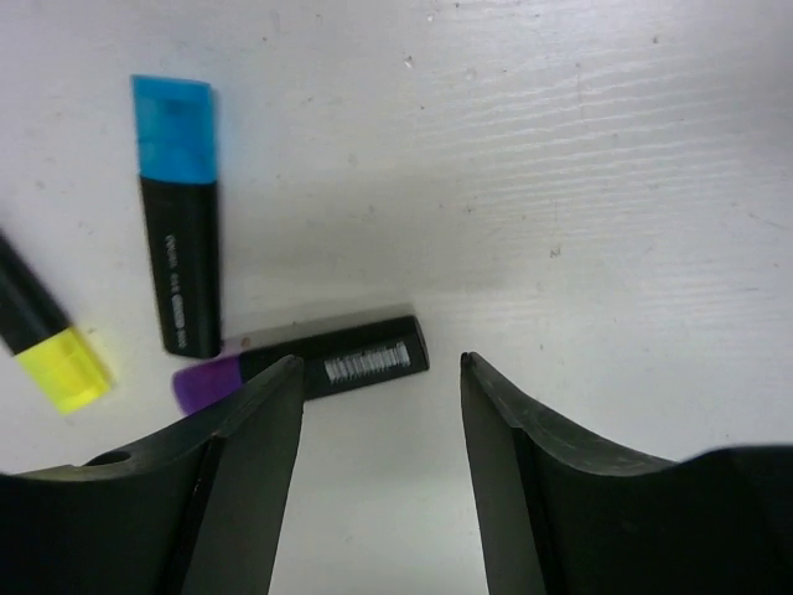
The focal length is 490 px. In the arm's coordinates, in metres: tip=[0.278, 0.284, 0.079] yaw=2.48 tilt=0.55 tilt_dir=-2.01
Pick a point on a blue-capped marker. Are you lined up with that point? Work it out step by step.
Blue-capped marker: pixel (175, 120)
Going straight down, the gripper lands at: (400, 316)
Error right in the image ≈ -0.069 m
Error up in the image ≈ 0.072 m
Image right, in the arm's axes = (cos(yaw), sin(yaw)) = (cos(2.48), sin(2.48)) = (-0.789, 0.614)
Image up, in the arm's axes = (-sin(yaw), cos(yaw)) = (-0.614, -0.789)
Move = error right * image right + error up * image up = -0.069 * (-0.789, 0.614) + 0.072 * (-0.614, -0.789) = (0.010, -0.099) m
Target = tip + move = (0.278, 0.284) + (0.010, -0.099) = (0.288, 0.185) m
Distance to move = sqrt(0.010^2 + (-0.099)^2) = 0.100 m
Lined up (within 0.02 m)? 0.100 >= 0.02, so no
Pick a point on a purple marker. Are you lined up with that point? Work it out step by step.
Purple marker: pixel (381, 352)
Going straight down, the gripper lands at: (400, 316)
Error right in the image ≈ -0.007 m
Error up in the image ≈ -0.013 m
Image right, in the arm's axes = (cos(yaw), sin(yaw)) = (cos(2.48), sin(2.48)) = (-0.789, 0.614)
Image up, in the arm's axes = (-sin(yaw), cos(yaw)) = (-0.614, -0.789)
Move = error right * image right + error up * image up = -0.007 * (-0.789, 0.614) + (-0.013) * (-0.614, -0.789) = (0.014, 0.006) m
Target = tip + move = (0.278, 0.284) + (0.014, 0.006) = (0.292, 0.290) m
Distance to move = sqrt(0.014^2 + 0.006^2) = 0.015 m
Lined up (within 0.02 m)? 0.015 < 0.02, so yes
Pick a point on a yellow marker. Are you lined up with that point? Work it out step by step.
Yellow marker: pixel (47, 347)
Going straight down, the gripper lands at: (400, 316)
Error right in the image ≈ -0.143 m
Error up in the image ≈ -0.014 m
Image right, in the arm's axes = (cos(yaw), sin(yaw)) = (cos(2.48), sin(2.48)) = (-0.789, 0.614)
Image up, in the arm's axes = (-sin(yaw), cos(yaw)) = (-0.614, -0.789)
Move = error right * image right + error up * image up = -0.143 * (-0.789, 0.614) + (-0.014) * (-0.614, -0.789) = (0.121, -0.077) m
Target = tip + move = (0.278, 0.284) + (0.121, -0.077) = (0.399, 0.207) m
Distance to move = sqrt(0.121^2 + (-0.077)^2) = 0.143 m
Lined up (within 0.02 m)? 0.143 >= 0.02, so no
